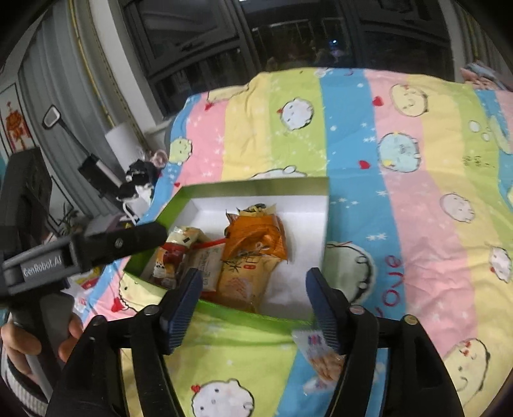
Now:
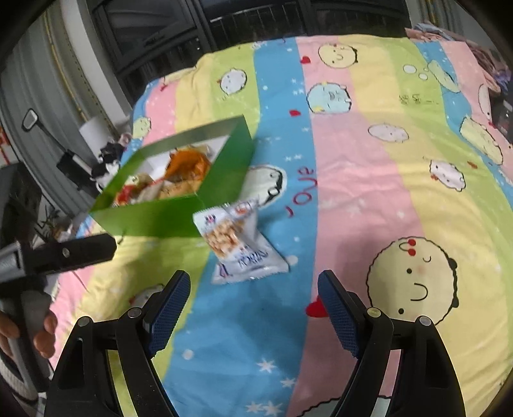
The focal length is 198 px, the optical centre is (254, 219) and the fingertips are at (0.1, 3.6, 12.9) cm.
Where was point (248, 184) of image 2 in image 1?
[332, 269]
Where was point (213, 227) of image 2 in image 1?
[322, 353]
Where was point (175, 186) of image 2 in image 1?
[245, 263]
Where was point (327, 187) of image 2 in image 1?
[412, 284]
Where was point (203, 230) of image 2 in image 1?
[307, 351]
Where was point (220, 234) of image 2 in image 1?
[331, 363]
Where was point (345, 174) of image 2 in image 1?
[427, 269]
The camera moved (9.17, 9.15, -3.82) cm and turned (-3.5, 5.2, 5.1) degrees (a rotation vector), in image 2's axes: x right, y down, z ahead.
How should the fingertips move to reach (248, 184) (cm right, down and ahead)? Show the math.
Match in image 1: (332, 269)
Lens distortion: too large to triangulate
Estimated depth: about 28.3 cm
Right of the camera = (x - centre x) * depth / focal length = (248 - 254) * 28.3 / 198 = -0.9 cm
Down from the camera = (y - centre y) * depth / focal length = (184 - 219) * 28.3 / 198 = -5.0 cm
From the fingertips = (right, down, depth) - fingertips = (-0.9, -5.0, 28.3) - (0.1, 3.6, 12.9) = (-1.0, -8.6, 15.4) cm
Is that point where the fingertips would close? no
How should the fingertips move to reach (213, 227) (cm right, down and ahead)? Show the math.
Match in image 1: (322, 353)
Lens distortion: too large to triangulate
Estimated depth: about 18.2 cm
Right of the camera = (x - centre x) * depth / focal length = (213 - 254) * 18.2 / 198 = -3.8 cm
Down from the camera = (y - centre y) * depth / focal length = (227 - 219) * 18.2 / 198 = 0.7 cm
From the fingertips = (right, down, depth) - fingertips = (-3.8, 0.7, 18.2) - (0.1, 3.6, 12.9) = (-3.9, -2.9, 5.3) cm
Is that point where the fingertips would close? no
